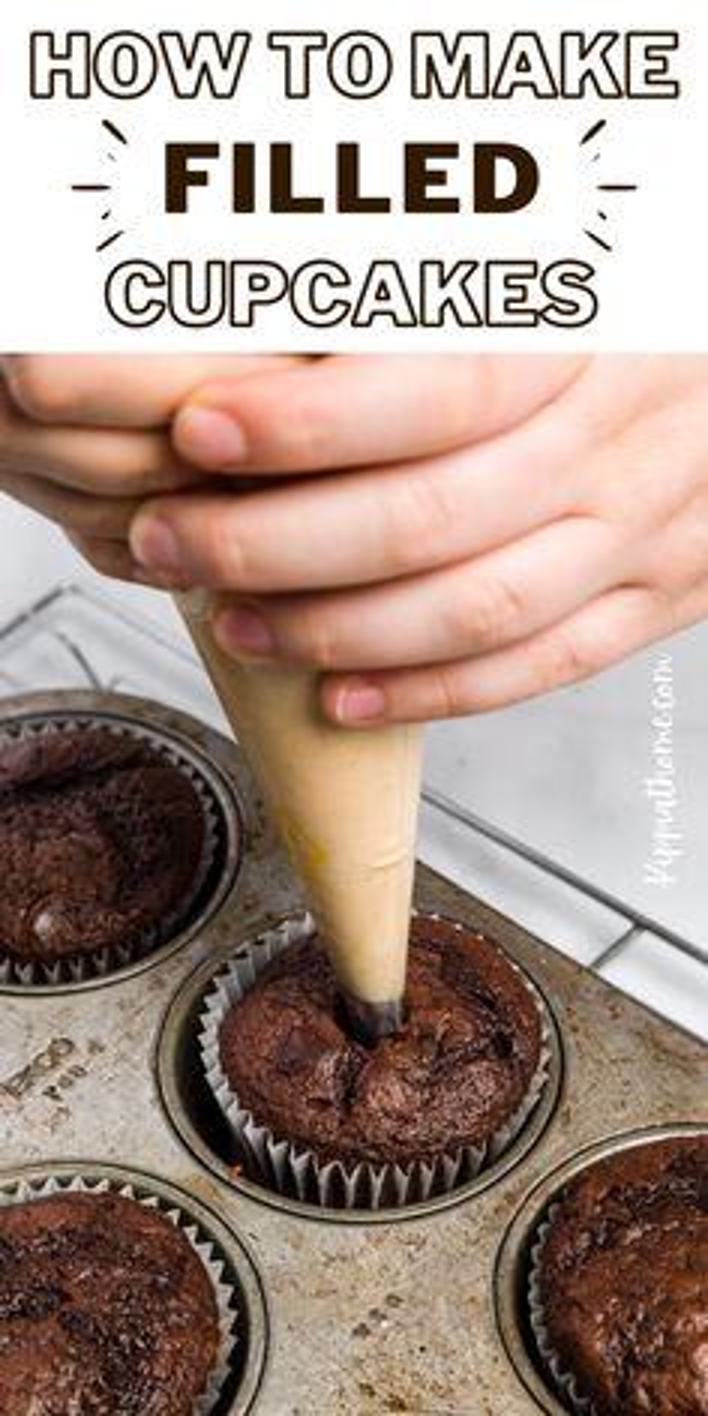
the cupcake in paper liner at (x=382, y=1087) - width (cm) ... 7
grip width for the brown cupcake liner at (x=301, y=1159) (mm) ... 66
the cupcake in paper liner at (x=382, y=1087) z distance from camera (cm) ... 59
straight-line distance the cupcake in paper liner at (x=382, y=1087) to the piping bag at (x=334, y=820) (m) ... 0.09
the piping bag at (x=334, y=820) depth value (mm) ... 523
